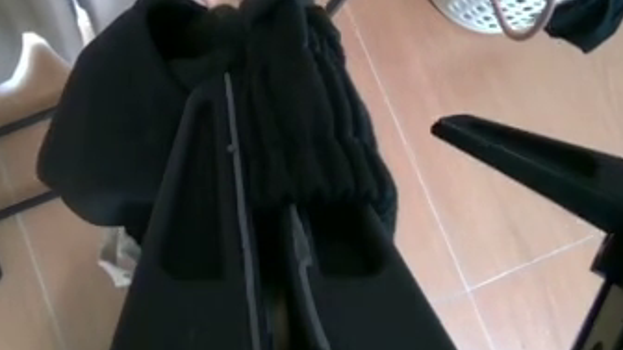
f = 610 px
Are the camera and the surface at [479, 325] separated by more than 5.9 feet? Answer yes or no.
No.

Compute the depth of the surface at [540, 210] in camera coordinates. Roughly is fine. Write numbers in words.
Five feet.

Estimate depth: the surface at [468, 337]. Roughly is fine. Write numbers in words.
Five feet.

